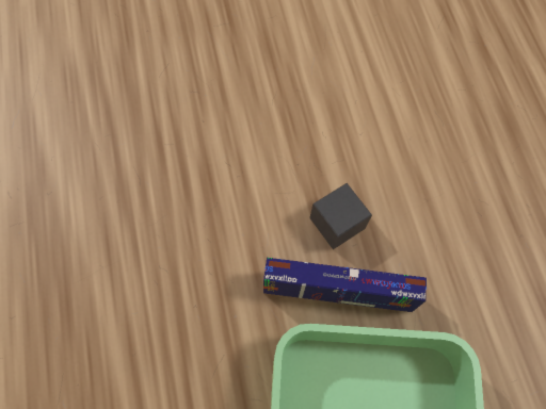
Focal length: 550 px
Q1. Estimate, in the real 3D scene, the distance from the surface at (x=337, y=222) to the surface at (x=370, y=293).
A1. about 48 millimetres

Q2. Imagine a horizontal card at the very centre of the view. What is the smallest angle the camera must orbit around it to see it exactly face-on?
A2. about 23°

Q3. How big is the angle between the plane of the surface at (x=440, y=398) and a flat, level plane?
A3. about 0°

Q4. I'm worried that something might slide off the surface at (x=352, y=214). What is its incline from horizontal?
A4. about 0°

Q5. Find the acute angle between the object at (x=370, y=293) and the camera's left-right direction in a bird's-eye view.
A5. about 7°

